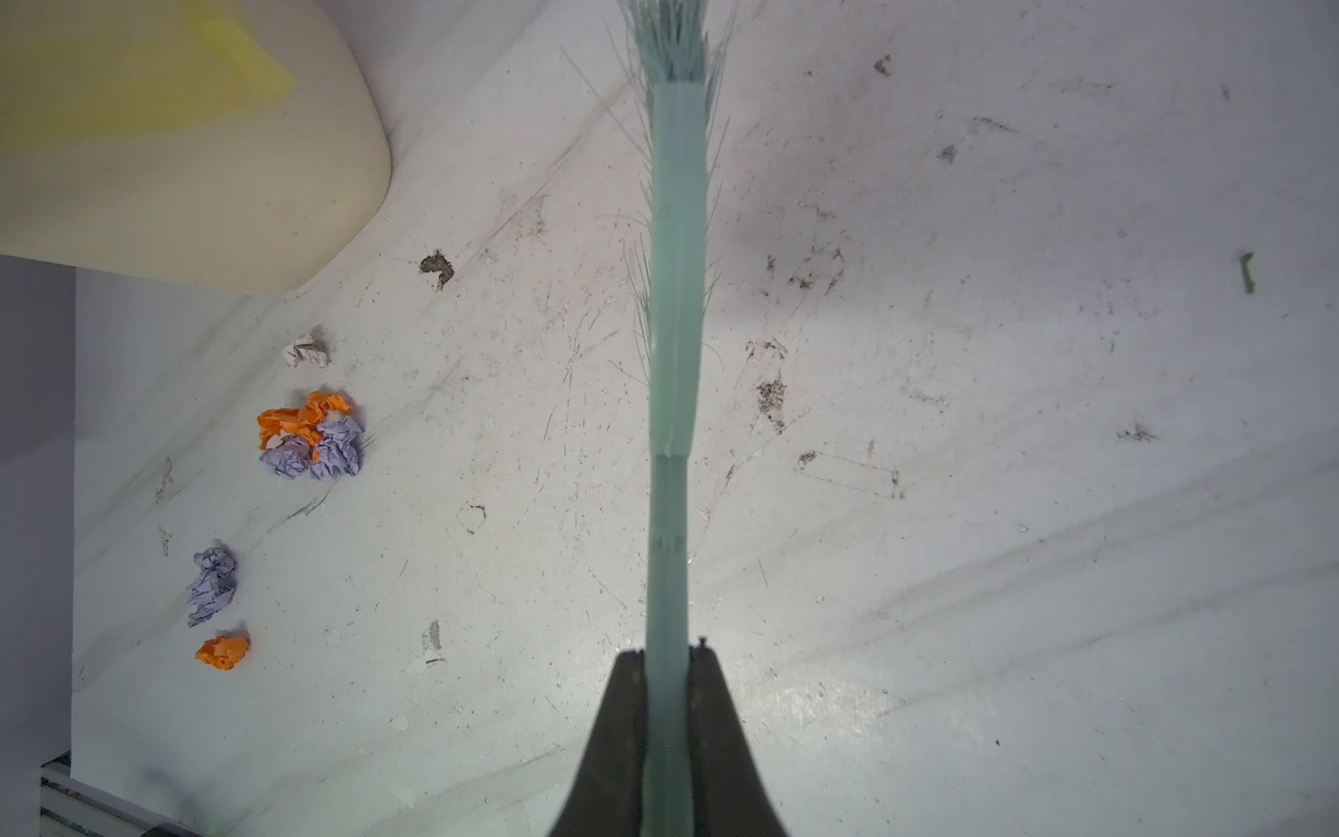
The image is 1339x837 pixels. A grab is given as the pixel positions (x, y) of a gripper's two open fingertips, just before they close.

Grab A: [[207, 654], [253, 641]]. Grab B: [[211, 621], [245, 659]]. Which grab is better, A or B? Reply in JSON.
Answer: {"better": "A", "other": "slips"}

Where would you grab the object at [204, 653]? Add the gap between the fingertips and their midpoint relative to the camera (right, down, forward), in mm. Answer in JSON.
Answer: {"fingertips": [[227, 623], [233, 679]], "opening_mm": 43, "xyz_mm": [-370, 198, 403]}

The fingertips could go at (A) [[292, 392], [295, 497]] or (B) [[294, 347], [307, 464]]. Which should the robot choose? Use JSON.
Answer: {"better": "A", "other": "finger_hits_object"}

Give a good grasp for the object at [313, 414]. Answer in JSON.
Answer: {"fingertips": [[317, 375], [326, 496]]}

